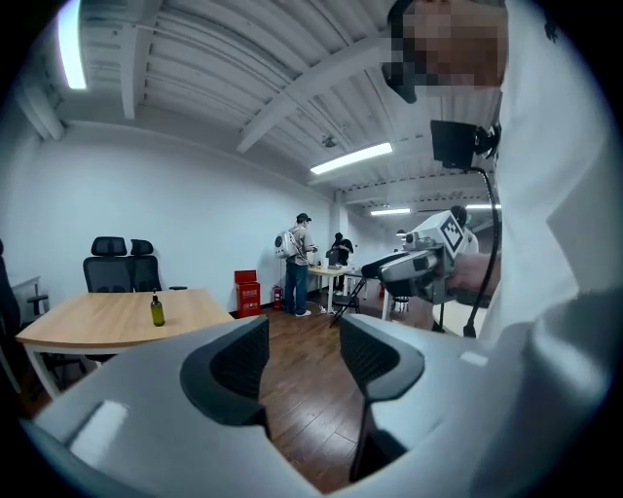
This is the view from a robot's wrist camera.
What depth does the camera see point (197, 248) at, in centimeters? 130.8
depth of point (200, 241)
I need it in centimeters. 132.9
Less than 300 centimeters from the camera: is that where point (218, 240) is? yep
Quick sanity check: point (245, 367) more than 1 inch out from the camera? yep
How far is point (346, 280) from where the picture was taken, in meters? 2.856
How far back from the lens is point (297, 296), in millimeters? 1886
